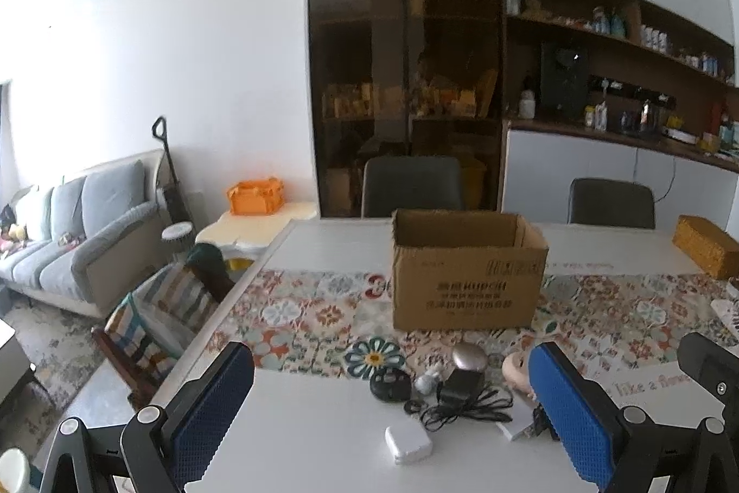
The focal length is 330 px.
Is the black mouse at (x=390, y=384) more than 10 cm in width?
no
which one is more distant the white charger block at (x=408, y=440) or the black mouse at (x=390, y=384)
black mouse
